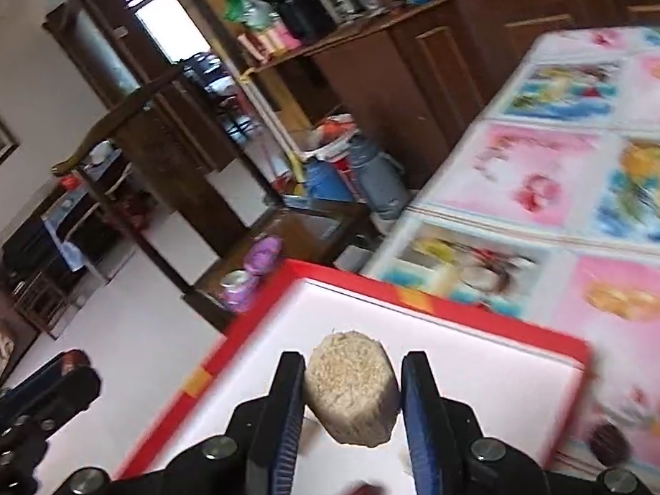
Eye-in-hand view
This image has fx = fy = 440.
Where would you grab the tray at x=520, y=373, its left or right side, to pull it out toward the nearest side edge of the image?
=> right
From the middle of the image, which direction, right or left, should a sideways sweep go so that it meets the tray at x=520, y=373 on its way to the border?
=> right
